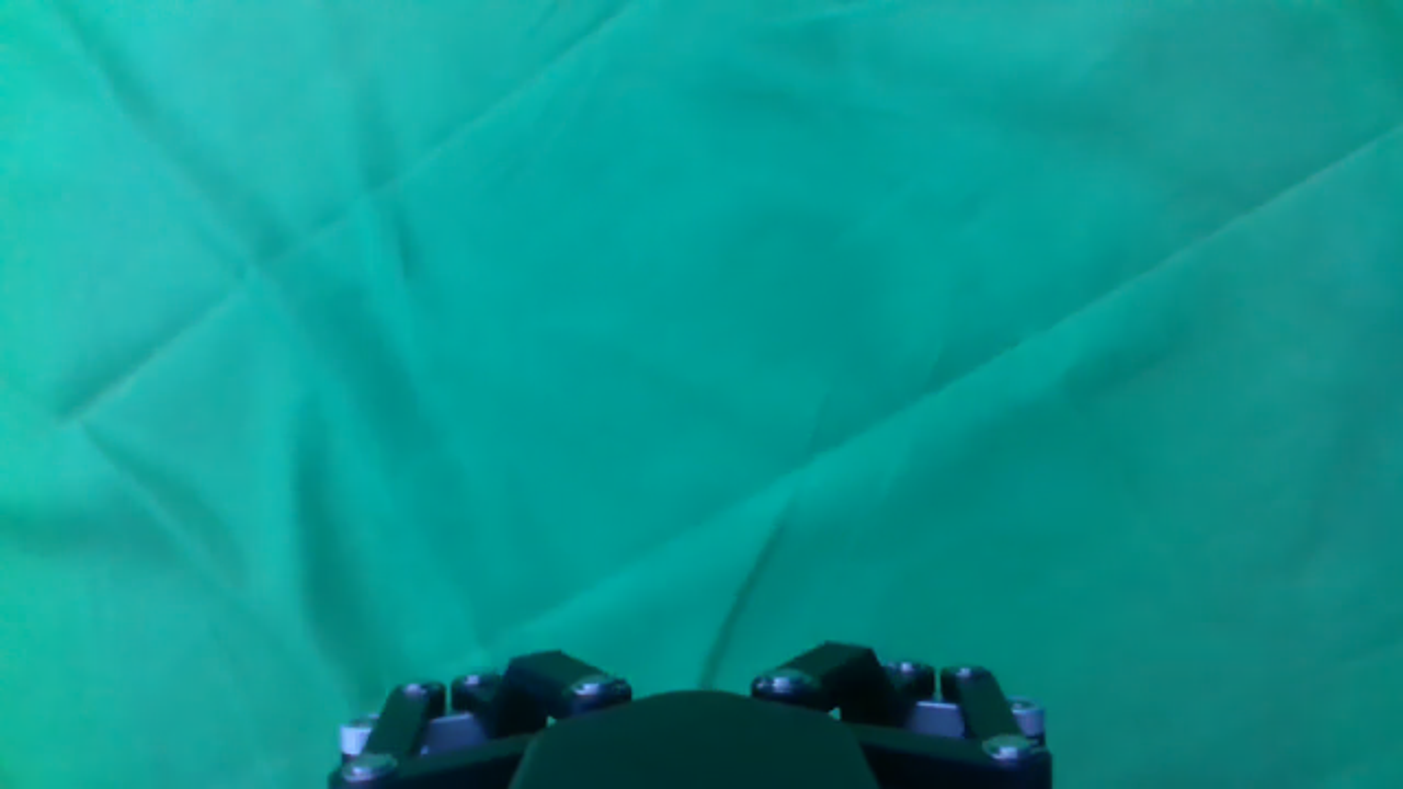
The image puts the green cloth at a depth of 400 mm.
